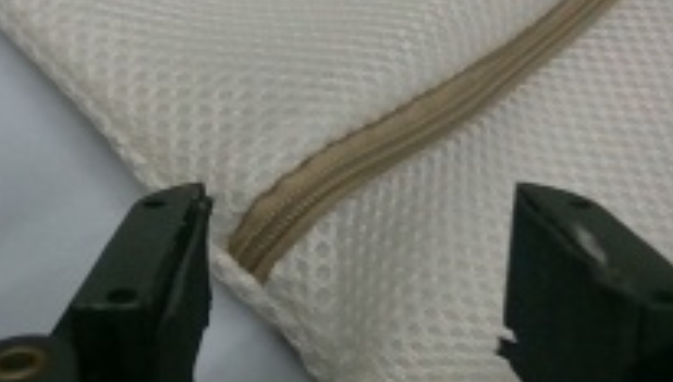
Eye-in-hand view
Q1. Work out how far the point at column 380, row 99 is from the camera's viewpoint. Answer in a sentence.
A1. Its depth is about 15cm.

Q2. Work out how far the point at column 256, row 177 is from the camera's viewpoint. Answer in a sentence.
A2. Its depth is about 13cm.

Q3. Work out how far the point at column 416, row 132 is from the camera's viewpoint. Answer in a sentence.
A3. Its depth is about 15cm.

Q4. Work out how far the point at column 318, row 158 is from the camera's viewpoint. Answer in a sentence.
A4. Its depth is about 13cm.

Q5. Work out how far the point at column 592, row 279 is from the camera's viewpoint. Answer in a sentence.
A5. Its depth is about 8cm.

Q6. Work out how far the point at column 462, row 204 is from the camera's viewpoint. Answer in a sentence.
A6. Its depth is about 15cm.

